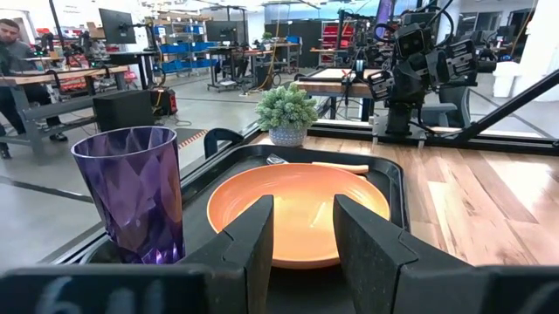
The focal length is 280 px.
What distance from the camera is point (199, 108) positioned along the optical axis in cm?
503.7

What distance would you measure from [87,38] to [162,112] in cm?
139.4

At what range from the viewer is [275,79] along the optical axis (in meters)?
5.900

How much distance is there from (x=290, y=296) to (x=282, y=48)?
234.20 inches

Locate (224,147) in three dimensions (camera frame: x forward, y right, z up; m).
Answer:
(0.666, -0.133, 0.028)

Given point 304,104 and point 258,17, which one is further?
point 258,17

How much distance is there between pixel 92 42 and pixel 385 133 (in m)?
4.676

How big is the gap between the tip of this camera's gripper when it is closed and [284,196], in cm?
35.5

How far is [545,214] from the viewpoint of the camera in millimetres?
416

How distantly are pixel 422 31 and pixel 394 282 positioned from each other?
0.563 meters

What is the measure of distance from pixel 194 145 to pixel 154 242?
10.972ft

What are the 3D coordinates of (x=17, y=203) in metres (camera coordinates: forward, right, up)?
(2.314, -2.178, -0.364)

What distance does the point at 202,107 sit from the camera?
5.097 m

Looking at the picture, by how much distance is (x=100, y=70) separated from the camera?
3.512m

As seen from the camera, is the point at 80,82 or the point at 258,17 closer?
the point at 80,82

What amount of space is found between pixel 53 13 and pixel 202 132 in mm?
2393

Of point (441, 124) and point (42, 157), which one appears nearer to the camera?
point (441, 124)

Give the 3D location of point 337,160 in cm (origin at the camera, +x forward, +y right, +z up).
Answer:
(59.6, 11.8, -0.2)

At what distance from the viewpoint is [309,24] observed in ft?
17.742

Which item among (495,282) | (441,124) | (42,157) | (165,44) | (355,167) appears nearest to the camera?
(495,282)

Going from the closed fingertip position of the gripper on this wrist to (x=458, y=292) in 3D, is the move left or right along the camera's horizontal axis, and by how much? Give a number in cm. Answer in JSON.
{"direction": "right", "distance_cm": 1.7}

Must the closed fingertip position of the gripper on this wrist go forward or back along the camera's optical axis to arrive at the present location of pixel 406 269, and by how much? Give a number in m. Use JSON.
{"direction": "back", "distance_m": 0.052}

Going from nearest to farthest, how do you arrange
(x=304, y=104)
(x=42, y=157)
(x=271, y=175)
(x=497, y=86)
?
(x=271, y=175) < (x=304, y=104) < (x=42, y=157) < (x=497, y=86)

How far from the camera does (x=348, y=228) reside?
88mm

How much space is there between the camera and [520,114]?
3.995 m

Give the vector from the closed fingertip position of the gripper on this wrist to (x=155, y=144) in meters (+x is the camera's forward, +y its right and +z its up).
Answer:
(0.184, -0.141, 0.035)

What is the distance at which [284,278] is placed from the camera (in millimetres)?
305
